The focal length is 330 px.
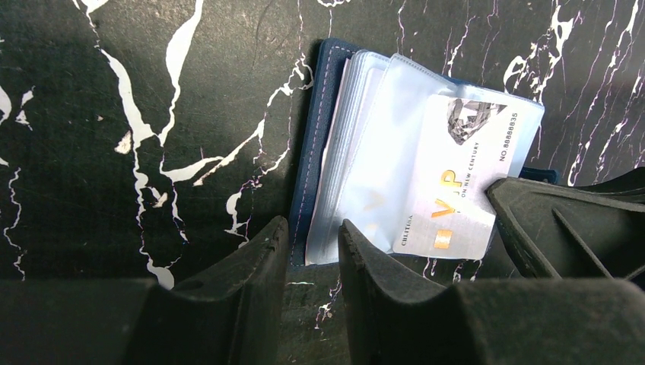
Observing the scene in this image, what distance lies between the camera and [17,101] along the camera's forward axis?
0.093 meters

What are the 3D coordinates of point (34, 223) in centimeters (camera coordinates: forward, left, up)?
(10.3, 9.0, -1.2)

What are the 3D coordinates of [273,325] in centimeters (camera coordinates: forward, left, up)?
(10.7, 1.4, -4.6)

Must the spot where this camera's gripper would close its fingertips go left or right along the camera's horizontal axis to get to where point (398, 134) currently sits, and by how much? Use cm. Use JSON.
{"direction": "right", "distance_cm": 4.0}

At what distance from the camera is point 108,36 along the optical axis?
0.323 ft

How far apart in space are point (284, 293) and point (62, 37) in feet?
0.435

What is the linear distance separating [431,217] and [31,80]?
0.567ft

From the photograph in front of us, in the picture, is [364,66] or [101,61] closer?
[101,61]

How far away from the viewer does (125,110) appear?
106mm

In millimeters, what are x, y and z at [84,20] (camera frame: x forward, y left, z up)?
(94, 68, 48)

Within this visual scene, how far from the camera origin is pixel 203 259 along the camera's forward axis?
13.7 centimetres

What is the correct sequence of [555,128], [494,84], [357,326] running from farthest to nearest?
[555,128] → [494,84] → [357,326]

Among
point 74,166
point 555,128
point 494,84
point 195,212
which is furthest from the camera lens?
point 555,128

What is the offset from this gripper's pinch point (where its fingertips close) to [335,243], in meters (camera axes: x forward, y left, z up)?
(0.009, -0.012, -0.010)

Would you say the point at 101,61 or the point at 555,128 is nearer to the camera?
the point at 101,61

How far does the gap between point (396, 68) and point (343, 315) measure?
13.8 cm

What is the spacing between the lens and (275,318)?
113 mm

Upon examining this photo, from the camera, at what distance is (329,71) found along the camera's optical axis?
13.3 cm

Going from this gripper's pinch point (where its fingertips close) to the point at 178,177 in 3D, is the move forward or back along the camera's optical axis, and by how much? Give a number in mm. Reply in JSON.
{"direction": "back", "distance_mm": 28}

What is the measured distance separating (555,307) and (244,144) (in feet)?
0.378

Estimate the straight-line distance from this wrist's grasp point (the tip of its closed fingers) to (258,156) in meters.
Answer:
0.039

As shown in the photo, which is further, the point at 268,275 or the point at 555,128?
the point at 555,128

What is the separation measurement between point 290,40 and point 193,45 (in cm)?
3.7

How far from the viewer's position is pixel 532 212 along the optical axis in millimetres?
173

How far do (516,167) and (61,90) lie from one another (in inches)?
7.97

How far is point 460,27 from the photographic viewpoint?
0.169 m

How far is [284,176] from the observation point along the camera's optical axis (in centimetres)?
14.4
